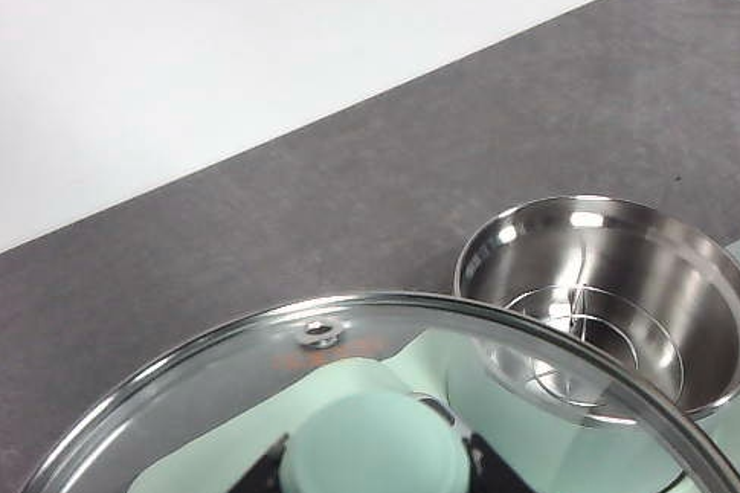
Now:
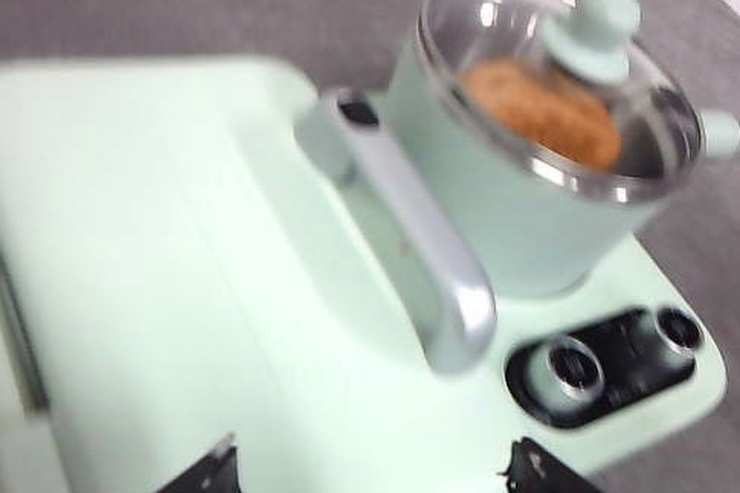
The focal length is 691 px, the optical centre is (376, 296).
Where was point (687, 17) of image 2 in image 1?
[733, 43]
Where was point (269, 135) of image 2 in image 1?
hidden
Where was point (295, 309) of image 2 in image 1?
out of view
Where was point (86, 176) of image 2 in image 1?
out of view
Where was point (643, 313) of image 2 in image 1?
out of view
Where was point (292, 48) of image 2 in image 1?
[361, 269]
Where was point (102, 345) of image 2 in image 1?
out of view
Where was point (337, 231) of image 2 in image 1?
out of view
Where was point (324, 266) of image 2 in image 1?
out of view
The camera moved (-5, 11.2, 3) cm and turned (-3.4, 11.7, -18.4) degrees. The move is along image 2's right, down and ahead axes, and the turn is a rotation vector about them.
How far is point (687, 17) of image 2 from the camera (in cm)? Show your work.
In image 1: (733, 43)
Lens distortion: small
With the camera's turn undone = (733, 43) rotated by (3.4, -11.7, 18.4) degrees = (637, 117)
Parallax in y = 117 - 17 = 100 px
Pixels from centre = 117 - 296 = -179 px
Depth = (focal length * move down - pixels from centre * move ahead) / parallax = (691 * 11.2 - (-179) * 3) / 100 = (7739.2 - (-537)) / 100 = 8276.2 / 100 = 82.8 cm
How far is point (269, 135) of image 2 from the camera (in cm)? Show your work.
In image 1: hidden, so can't triangulate
Estimated depth ≈ 33.9 cm
